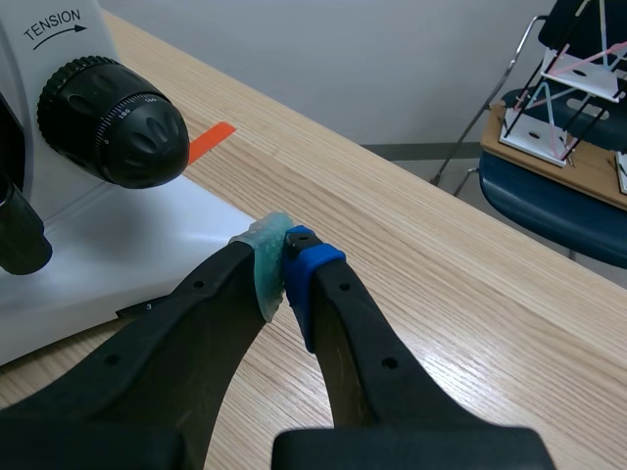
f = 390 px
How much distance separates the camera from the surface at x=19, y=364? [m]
Somewhere near 0.237 m.
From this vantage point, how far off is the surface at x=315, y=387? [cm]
Depth: 25.7 cm.
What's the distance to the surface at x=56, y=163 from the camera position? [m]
That's 0.196 m.
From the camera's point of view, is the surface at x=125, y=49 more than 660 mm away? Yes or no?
No.
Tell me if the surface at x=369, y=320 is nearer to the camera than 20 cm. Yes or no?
Yes.
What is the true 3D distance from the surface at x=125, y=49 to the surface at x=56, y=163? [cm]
31.8 cm
